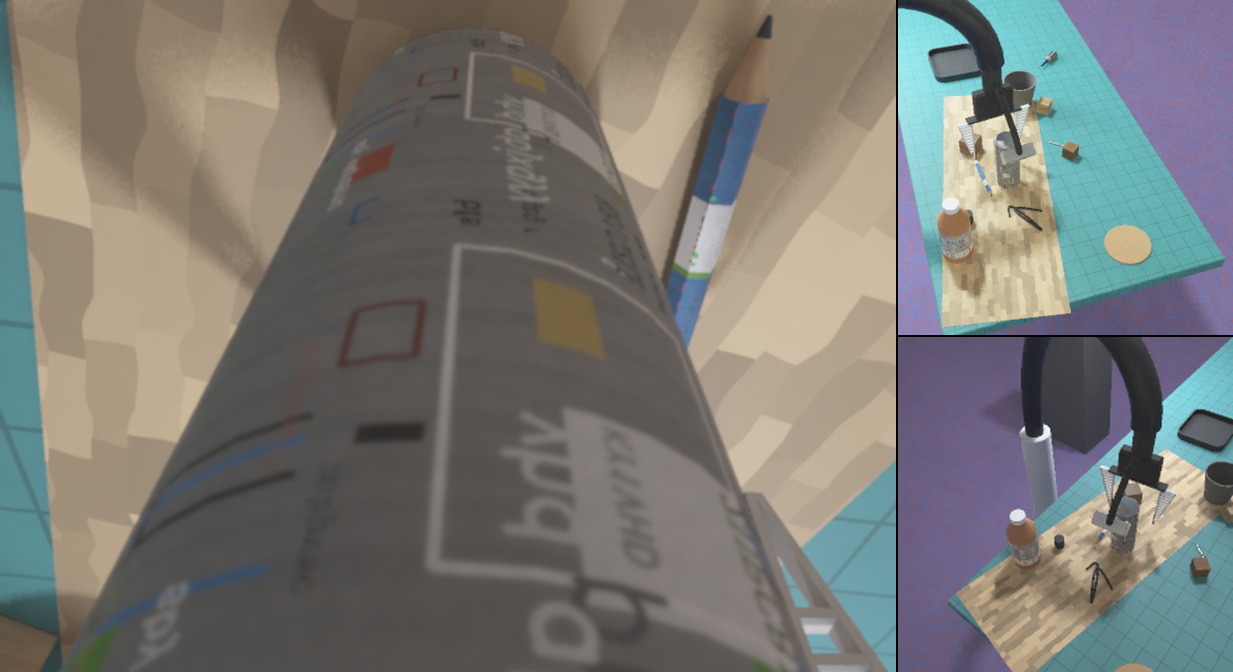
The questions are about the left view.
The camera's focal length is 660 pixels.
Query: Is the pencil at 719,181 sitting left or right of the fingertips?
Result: right
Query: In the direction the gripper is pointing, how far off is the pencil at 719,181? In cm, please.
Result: 3.9 centimetres
